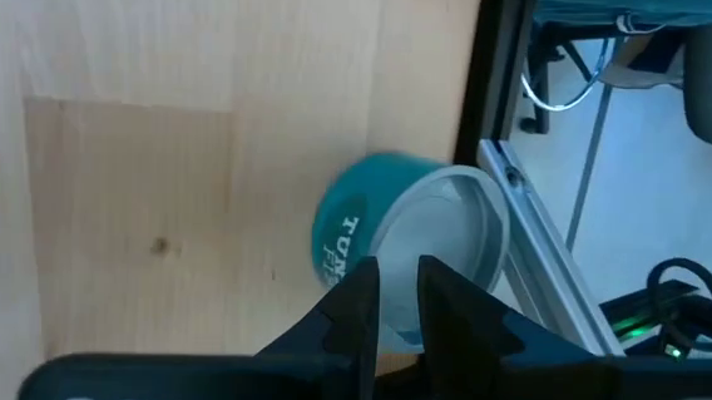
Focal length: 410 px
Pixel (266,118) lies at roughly 12.3 cm from the camera.
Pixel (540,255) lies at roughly 15.5 cm from the camera.
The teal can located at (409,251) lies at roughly 13.9 cm from the camera.
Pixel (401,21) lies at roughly 13.9 cm from the camera.
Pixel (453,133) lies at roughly 16.6 cm from the camera.
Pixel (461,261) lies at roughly 15.0 cm from the camera.
